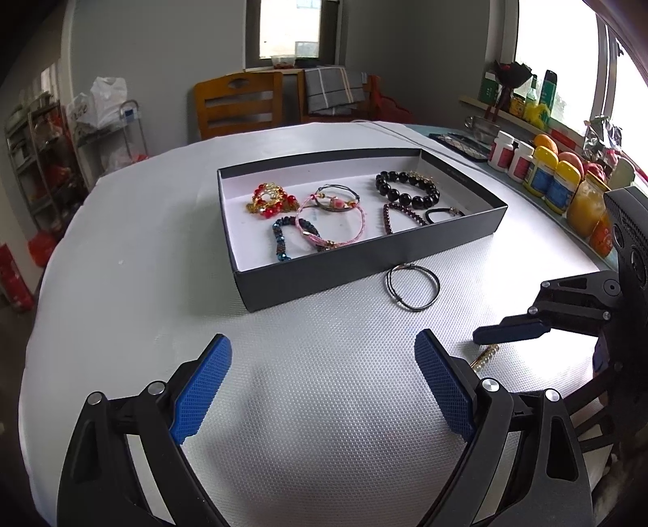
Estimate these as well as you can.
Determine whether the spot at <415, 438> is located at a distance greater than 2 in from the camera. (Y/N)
Y

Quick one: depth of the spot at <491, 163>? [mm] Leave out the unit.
448

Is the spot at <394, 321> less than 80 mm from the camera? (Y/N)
N

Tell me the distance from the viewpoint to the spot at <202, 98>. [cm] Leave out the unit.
85.3

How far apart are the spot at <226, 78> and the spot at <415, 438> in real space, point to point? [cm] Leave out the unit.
131.0

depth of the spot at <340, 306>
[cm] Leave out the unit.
17.7

